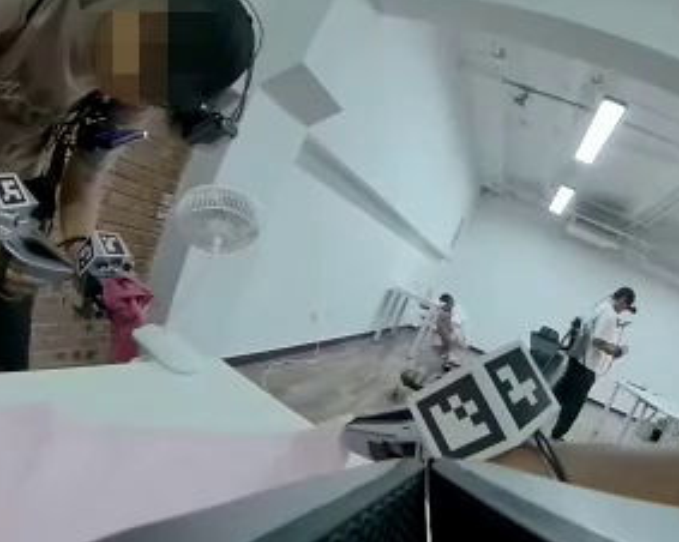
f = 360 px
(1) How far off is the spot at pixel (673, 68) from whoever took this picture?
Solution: 0.867 metres
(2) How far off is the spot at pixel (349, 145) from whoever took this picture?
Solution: 2.233 metres
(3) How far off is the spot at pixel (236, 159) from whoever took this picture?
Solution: 1.504 metres
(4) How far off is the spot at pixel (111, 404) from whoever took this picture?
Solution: 0.385 metres
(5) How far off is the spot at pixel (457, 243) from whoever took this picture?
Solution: 5.121 metres
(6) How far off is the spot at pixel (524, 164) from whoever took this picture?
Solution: 4.400 metres
